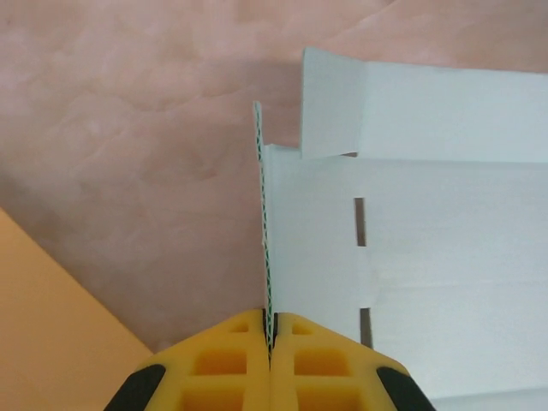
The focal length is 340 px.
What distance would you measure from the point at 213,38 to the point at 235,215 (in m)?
0.100

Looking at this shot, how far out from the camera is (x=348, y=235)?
0.514 ft

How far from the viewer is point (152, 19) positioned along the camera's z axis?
0.183 meters

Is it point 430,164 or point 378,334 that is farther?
point 430,164

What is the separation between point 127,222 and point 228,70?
3.69 inches

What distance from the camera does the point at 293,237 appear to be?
0.153 m

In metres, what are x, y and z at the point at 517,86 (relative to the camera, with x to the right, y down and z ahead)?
(0.140, -0.069, 0.187)

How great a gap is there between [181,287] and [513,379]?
15.2 centimetres

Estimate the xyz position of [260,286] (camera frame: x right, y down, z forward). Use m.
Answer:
(-0.003, 0.035, 0.152)

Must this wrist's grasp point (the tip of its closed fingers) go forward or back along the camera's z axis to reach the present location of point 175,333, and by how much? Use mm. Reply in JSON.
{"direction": "forward", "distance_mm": 50}

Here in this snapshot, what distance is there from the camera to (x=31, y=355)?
128 mm

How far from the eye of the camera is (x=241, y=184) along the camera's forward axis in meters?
0.163

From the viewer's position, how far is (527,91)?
186 mm

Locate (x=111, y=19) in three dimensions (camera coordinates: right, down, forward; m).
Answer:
(-0.085, -0.103, 0.181)

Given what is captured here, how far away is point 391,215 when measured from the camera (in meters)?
0.161

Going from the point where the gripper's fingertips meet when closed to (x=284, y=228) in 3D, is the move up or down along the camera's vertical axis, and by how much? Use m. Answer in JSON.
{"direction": "up", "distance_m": 0.025}

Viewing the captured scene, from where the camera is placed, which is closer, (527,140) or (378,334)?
(378,334)

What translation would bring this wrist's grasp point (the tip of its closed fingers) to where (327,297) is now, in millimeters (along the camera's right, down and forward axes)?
(25, 5, 54)

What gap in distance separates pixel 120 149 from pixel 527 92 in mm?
221

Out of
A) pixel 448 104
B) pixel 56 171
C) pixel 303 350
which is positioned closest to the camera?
pixel 303 350

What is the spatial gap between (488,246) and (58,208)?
204 millimetres

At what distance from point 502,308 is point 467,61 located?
13.7 cm

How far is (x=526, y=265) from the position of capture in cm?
16.0

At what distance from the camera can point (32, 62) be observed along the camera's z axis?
17.1cm

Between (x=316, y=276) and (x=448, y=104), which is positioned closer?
(x=316, y=276)

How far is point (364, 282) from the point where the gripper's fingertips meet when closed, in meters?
0.072

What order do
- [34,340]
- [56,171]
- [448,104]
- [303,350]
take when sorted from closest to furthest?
[303,350] < [34,340] < [56,171] < [448,104]
